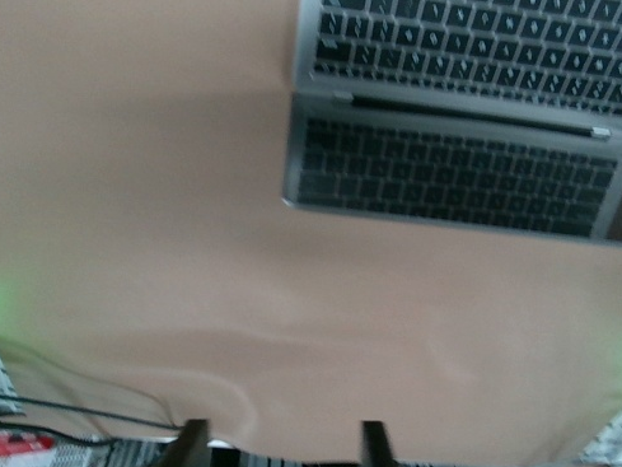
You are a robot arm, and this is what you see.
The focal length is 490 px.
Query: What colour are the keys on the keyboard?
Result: The keys are black.
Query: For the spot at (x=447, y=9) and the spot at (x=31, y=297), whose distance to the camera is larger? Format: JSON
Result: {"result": "spot at (x=31, y=297)"}
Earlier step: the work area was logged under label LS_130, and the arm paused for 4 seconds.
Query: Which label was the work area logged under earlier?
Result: The work area was logged under label LS_130.
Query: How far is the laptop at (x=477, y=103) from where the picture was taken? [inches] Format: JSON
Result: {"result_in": 15.7}
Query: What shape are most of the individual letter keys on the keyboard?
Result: Most of them are roughly square.
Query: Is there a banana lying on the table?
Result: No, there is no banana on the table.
